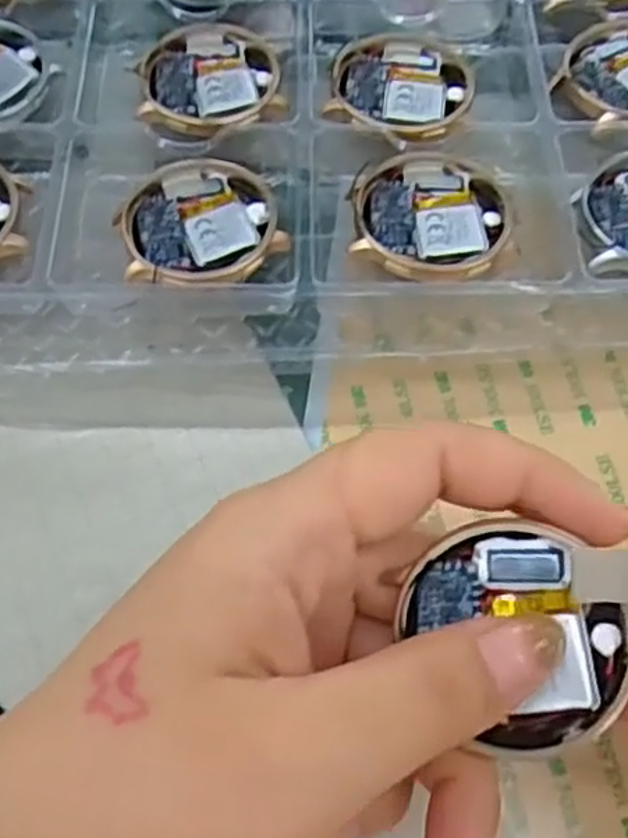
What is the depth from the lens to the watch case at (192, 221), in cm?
24.1
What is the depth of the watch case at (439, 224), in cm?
23.9
